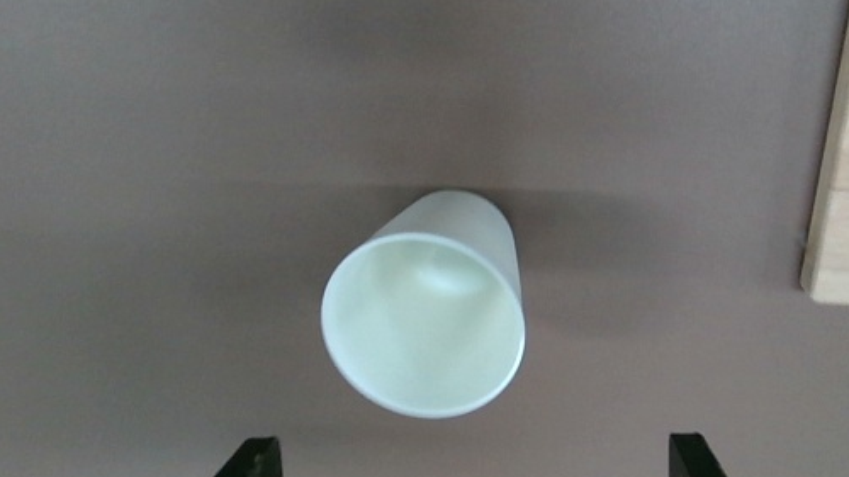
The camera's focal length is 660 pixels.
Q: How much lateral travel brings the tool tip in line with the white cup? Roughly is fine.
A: 32 millimetres left.
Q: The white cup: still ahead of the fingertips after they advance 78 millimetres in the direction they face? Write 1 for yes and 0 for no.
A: 1
